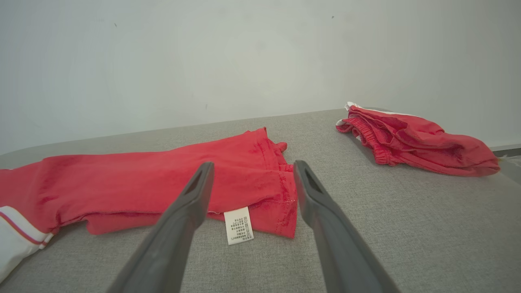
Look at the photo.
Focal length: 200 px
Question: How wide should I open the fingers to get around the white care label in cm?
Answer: 3 cm.

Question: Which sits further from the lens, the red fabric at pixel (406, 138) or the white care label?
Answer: The red fabric.

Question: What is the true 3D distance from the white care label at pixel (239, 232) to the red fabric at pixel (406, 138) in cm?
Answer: 23 cm.

